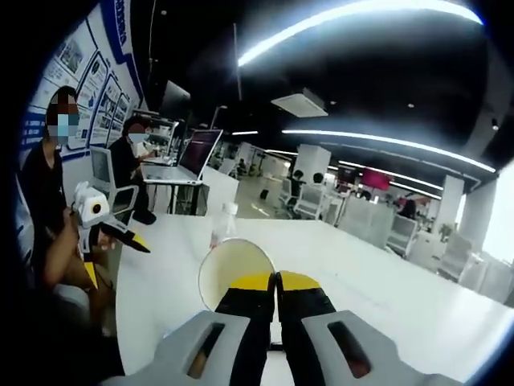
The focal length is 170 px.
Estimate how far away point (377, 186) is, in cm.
291.1
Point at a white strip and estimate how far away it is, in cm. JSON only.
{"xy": [370, 137], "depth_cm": 365.3}
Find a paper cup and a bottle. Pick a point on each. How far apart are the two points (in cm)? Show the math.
Paper cup: at (236, 259), depth ≈ 13.8 cm
Bottle: at (223, 229), depth ≈ 34.2 cm
Difference in the image plane ≈ 7.5 cm
Depth difference = 34.2 - 13.8 = 20.4 cm
Distance = √(difference in the image plane² + depth difference²) = √(7.5² + 20.4²) = 21.7 cm
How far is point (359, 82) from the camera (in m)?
2.052
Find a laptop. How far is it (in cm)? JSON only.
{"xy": [195, 157], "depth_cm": 75.2}
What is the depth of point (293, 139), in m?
5.505
